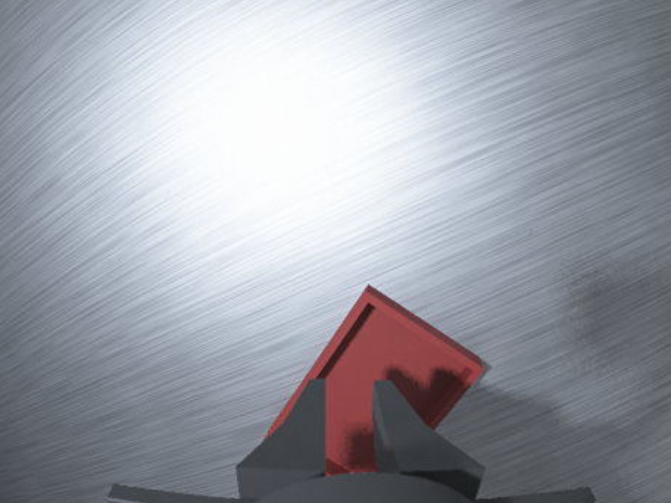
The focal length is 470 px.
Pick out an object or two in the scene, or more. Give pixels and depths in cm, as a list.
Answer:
- tray [383,359]: 23.0 cm

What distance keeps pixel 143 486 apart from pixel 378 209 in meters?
0.238

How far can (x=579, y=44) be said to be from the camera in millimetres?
196

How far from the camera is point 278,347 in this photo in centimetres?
24.0

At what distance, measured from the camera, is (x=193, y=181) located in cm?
23.3

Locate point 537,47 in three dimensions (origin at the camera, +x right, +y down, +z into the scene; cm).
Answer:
(9.8, -10.0, 20.0)

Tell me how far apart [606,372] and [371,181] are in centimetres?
16.2

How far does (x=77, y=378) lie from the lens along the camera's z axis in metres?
0.264

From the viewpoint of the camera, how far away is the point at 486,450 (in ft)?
0.766

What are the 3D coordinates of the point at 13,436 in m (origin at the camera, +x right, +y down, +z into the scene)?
(-0.251, 0.140, 0.285)

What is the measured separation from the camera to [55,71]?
0.769 ft

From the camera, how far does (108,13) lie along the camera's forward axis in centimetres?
22.5

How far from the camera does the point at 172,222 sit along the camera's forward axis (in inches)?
9.36
